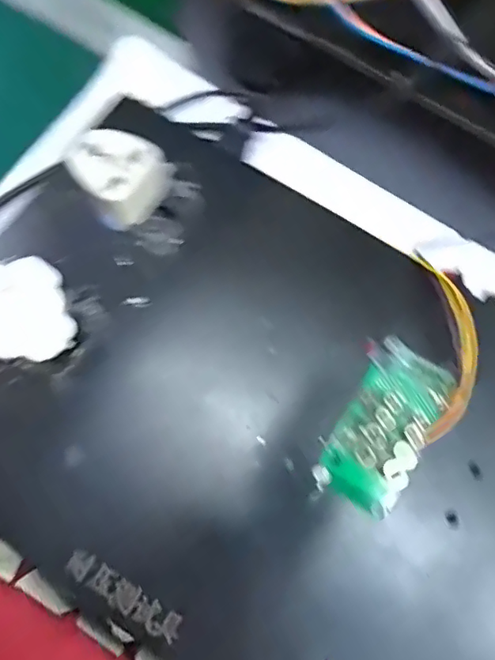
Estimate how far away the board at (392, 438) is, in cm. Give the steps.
Edge pixels: (418, 354), (348, 499)
True size: about 7.9 cm
Size in pixels = sqrt((418 - 348)^2 + (499 - 354)^2) = 161 px
Focal length: about 560 px
Depth = focal length * true size / size in pixels = 560 * 7.9 / 161 = 27.5 cm
